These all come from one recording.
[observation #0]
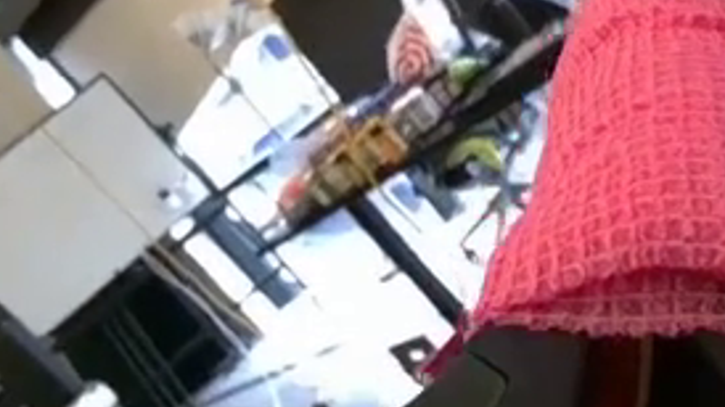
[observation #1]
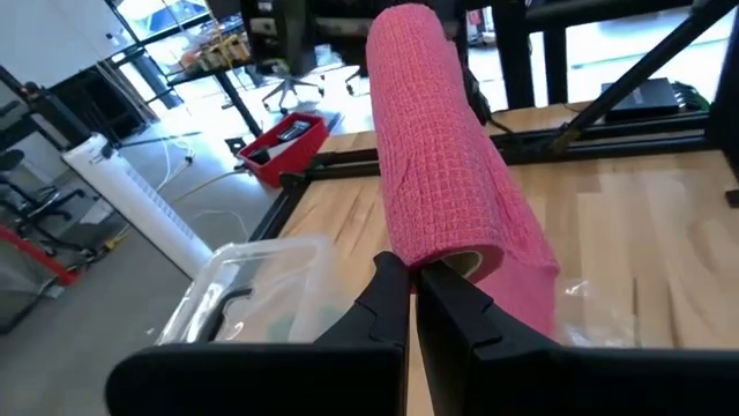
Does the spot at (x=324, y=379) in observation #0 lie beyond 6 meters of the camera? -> Nope
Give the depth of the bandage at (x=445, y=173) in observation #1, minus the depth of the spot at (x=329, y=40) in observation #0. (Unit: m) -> -3.68 meters
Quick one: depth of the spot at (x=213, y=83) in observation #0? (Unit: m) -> About 4.49 meters
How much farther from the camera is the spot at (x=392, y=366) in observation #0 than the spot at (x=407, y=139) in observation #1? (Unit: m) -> 3.40 meters
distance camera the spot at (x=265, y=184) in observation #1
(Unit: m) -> About 2.75 meters
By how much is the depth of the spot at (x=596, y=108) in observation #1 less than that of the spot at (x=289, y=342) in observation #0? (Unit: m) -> 4.35 meters
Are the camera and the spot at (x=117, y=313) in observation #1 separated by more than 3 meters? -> Nope
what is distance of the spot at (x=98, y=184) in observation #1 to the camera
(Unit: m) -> About 1.47 meters
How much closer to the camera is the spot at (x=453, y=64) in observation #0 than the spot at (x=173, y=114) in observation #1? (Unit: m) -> 2.14 meters
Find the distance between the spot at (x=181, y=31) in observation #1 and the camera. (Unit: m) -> About 3.79 meters
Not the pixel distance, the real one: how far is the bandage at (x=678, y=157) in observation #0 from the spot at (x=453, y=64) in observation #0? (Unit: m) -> About 2.49 meters
